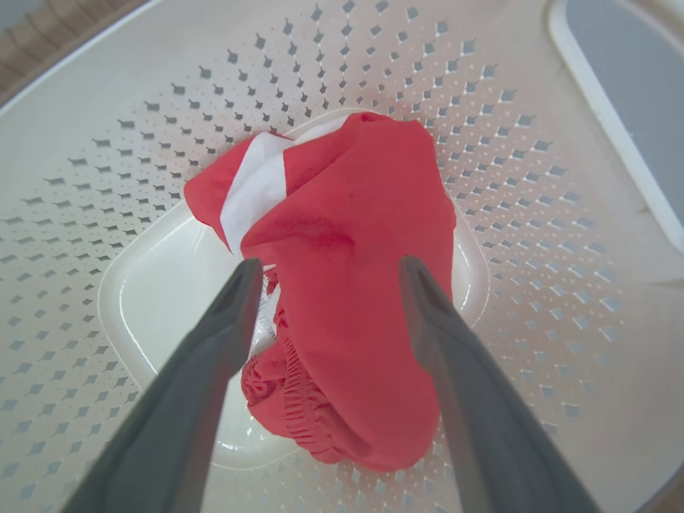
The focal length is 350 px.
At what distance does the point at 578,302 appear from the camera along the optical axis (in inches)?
7.18

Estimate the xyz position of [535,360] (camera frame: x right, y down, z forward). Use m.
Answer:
(0.108, 0.058, 0.198)

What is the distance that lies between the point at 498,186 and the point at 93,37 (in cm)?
19.6

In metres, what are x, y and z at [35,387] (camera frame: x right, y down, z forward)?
(-0.156, 0.067, 0.173)

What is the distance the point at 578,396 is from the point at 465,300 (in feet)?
0.34

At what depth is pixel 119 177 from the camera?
6.74 inches

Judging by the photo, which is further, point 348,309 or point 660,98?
point 348,309

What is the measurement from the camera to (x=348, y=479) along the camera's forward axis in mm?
208

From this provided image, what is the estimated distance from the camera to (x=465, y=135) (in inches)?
7.83

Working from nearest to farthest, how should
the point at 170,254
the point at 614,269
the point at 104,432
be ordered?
the point at 614,269, the point at 104,432, the point at 170,254

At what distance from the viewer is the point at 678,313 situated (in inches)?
5.18

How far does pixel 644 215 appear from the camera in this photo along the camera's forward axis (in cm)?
12.9

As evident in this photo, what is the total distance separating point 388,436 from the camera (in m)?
0.17

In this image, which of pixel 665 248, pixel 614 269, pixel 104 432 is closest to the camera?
pixel 665 248

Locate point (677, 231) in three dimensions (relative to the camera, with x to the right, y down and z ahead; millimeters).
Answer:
(118, -9, 120)

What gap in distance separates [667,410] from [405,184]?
0.475 ft

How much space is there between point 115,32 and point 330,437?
0.19 m

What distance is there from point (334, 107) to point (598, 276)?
0.542 feet

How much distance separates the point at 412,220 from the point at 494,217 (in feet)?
0.23

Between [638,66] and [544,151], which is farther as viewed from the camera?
[544,151]

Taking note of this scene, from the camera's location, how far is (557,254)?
187mm

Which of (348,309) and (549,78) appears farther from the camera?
(348,309)

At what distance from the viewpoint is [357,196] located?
0.18 metres
